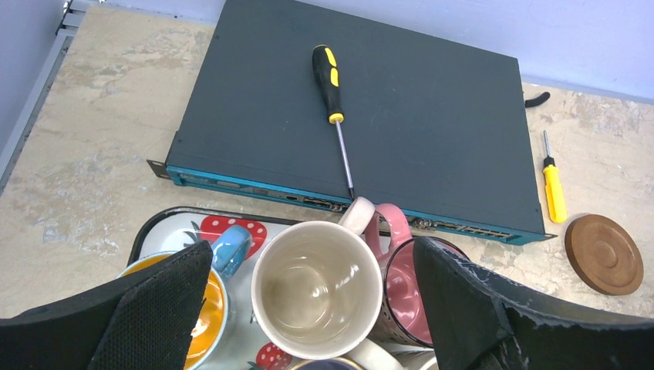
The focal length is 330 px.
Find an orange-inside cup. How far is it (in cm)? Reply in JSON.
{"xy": [210, 324], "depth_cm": 23.0}
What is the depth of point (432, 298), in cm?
12.3
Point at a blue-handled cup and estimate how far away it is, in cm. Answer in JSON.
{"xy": [230, 247], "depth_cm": 26.6}
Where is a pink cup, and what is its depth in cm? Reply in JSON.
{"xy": [400, 327], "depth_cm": 24.2}
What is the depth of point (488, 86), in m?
0.473
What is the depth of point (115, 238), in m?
0.342
